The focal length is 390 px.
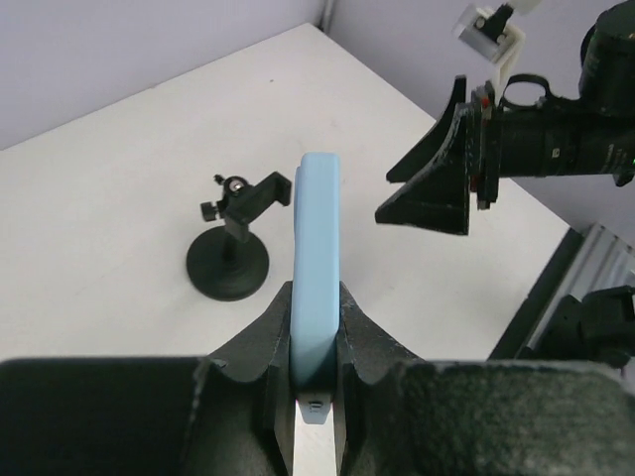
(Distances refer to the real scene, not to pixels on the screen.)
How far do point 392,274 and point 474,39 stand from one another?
368 mm

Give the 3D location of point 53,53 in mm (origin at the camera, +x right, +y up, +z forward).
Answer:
(-355, 254, 511)

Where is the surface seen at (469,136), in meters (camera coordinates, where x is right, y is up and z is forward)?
(0.106, 0.076, 0.274)

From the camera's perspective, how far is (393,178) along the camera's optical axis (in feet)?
1.367

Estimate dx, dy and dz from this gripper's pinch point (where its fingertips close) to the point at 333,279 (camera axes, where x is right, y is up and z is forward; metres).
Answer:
(0.005, 0.008, -0.049)

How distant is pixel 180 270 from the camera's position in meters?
0.524

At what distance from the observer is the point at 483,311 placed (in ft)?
1.955

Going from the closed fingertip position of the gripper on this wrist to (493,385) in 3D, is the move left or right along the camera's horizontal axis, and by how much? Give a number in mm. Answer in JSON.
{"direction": "right", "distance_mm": 16}

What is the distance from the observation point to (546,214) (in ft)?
2.392

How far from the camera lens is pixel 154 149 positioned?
23.95 inches

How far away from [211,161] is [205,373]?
2.045ft

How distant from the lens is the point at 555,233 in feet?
2.332

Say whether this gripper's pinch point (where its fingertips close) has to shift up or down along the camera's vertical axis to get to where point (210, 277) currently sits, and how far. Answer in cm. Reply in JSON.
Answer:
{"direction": "down", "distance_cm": 2.6}

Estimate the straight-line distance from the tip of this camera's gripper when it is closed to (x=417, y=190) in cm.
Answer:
19.5

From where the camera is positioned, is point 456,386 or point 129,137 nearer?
point 456,386

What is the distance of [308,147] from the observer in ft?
2.231

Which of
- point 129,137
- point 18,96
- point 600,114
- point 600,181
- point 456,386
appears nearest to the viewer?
point 456,386

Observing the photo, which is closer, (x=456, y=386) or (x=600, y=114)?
(x=456, y=386)

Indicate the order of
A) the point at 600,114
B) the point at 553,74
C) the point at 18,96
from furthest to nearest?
the point at 553,74 → the point at 18,96 → the point at 600,114

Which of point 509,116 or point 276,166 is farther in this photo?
point 276,166

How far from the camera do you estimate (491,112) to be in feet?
0.938

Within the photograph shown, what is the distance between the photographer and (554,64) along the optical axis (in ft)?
2.122

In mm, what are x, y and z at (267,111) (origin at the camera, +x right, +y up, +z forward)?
(-95, 240, 702)

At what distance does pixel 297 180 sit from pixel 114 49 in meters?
0.610

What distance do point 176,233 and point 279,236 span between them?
146 millimetres

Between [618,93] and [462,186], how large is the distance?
11.3 cm

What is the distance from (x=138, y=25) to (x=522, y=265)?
28.21 inches
